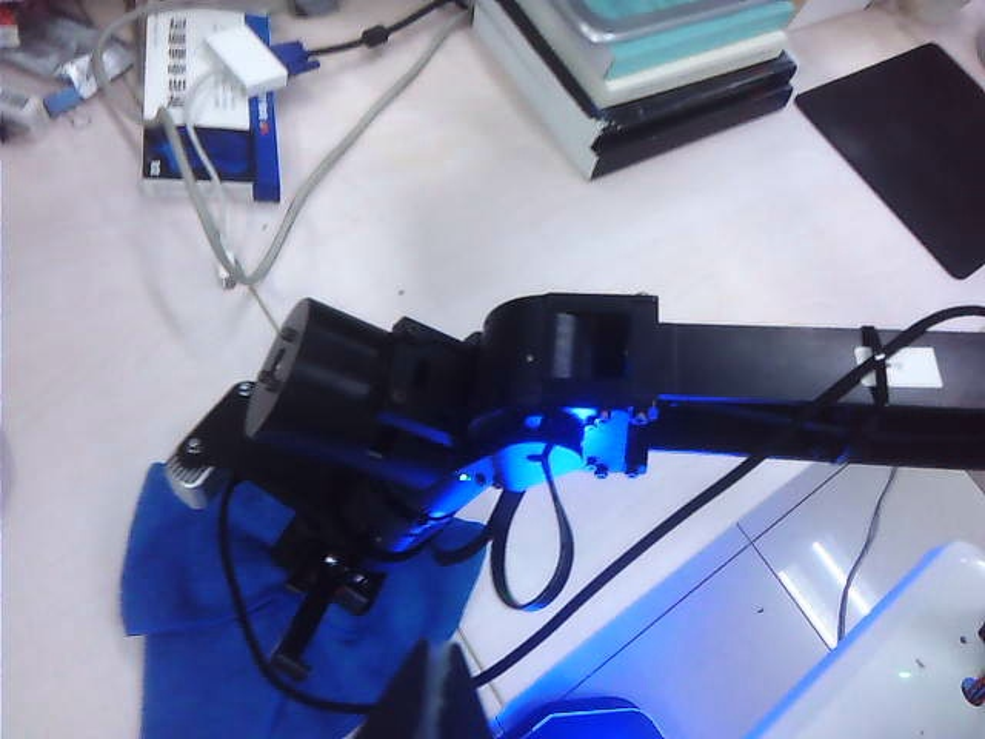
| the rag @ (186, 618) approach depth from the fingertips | 21.9cm |
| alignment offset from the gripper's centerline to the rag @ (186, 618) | 17.6cm left, 24.1cm down |
